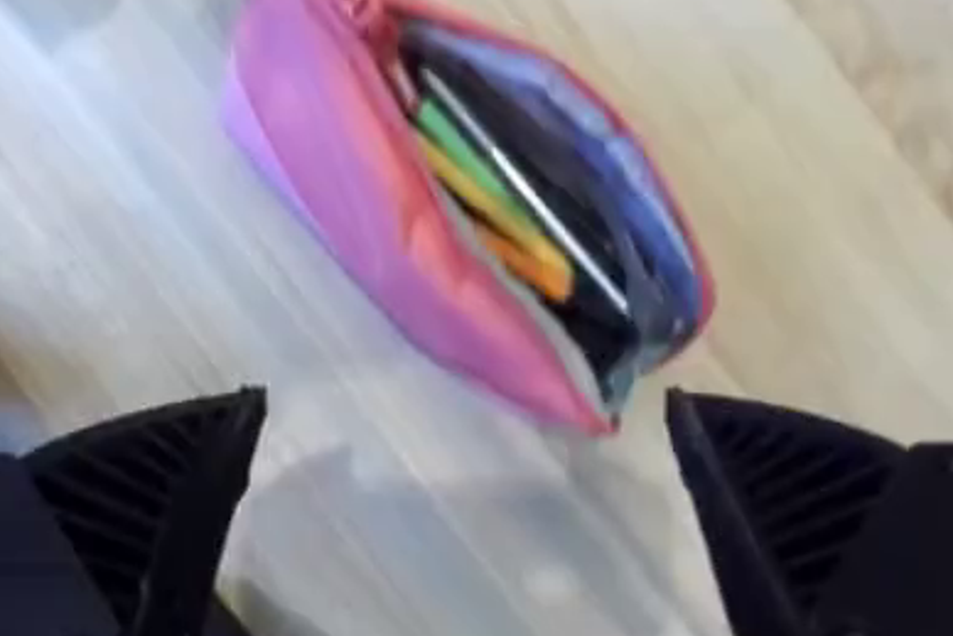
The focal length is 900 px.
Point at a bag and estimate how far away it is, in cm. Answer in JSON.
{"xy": [482, 271], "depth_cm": 33.5}
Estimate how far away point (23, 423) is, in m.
0.391
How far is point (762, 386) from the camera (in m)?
0.425
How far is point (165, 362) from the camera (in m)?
0.399
